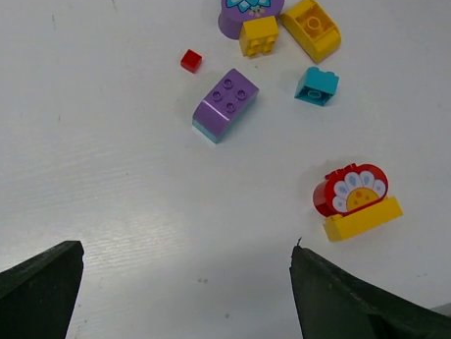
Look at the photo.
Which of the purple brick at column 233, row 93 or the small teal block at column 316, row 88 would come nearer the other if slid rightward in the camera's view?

The purple brick

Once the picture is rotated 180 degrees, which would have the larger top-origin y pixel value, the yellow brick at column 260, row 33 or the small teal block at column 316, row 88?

The yellow brick

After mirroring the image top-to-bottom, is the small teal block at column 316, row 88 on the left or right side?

Right

